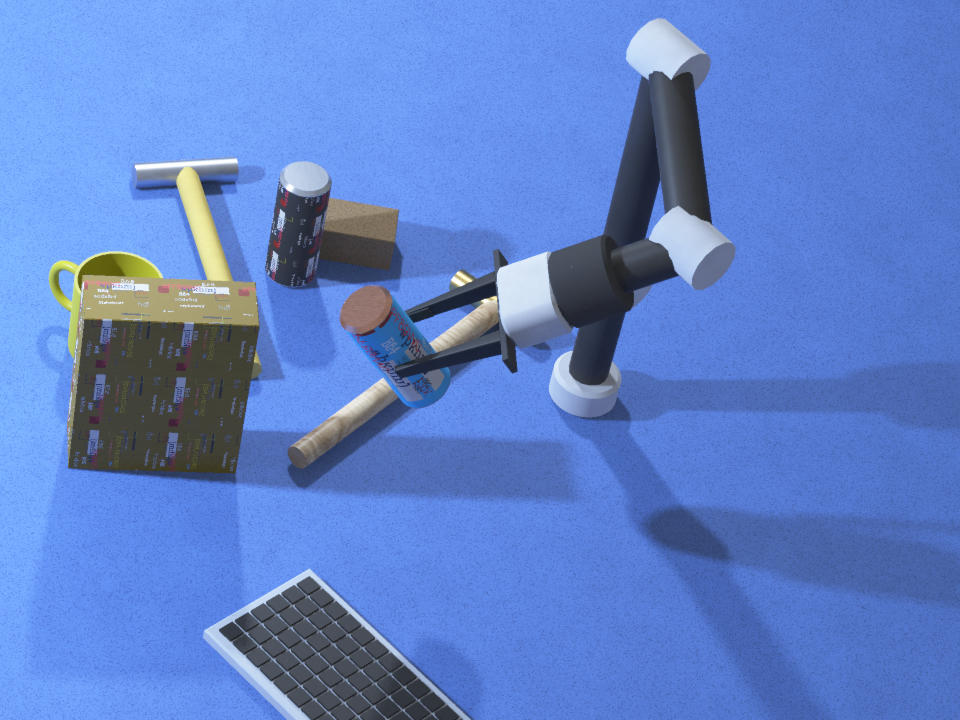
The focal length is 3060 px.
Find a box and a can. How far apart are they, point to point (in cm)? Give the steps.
Box: at (161, 374), depth ≈ 284.9 cm
Can: at (392, 344), depth ≈ 276.7 cm
Difference across the image ≈ 21.9 cm
Depth difference = 284.9 − 276.7 = 8.2 cm
Distance = √(difference across the image² + depth difference²) = √(21.9² + 8.2²) = 23.4 cm
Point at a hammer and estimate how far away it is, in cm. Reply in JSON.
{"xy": [196, 206], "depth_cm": 318.4}
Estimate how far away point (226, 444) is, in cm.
292.6
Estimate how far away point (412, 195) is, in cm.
329.2
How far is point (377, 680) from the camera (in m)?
2.784
